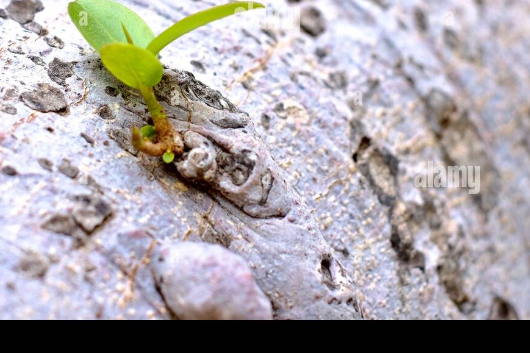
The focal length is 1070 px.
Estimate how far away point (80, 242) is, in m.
0.212
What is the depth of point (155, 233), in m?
0.218
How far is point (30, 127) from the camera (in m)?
0.224
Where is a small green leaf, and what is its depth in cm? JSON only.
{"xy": [199, 22], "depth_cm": 22.4}
